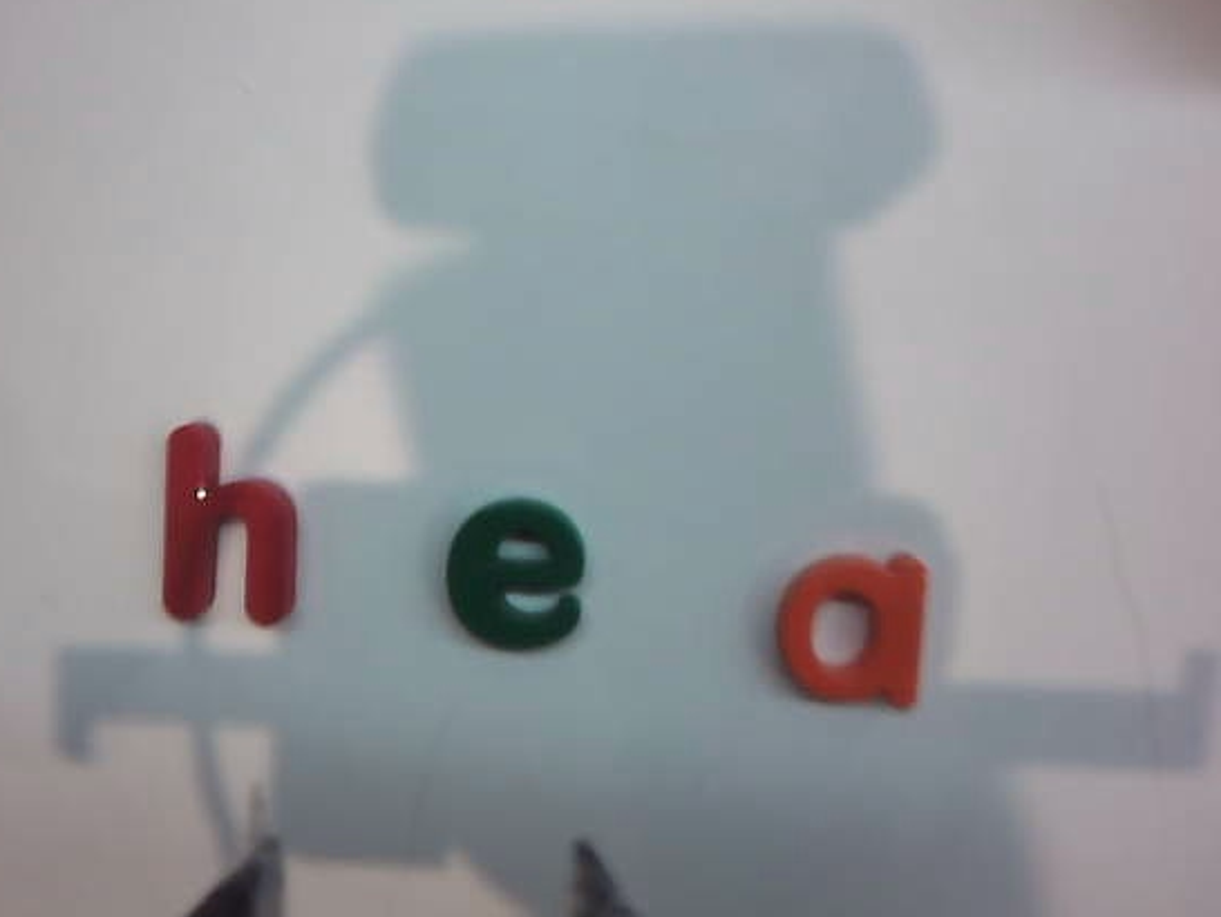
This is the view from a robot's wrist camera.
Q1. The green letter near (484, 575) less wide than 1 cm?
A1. No

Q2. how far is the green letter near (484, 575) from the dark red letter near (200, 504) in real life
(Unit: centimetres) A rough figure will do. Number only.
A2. 5

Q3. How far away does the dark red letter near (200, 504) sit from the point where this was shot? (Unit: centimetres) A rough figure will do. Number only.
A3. 16

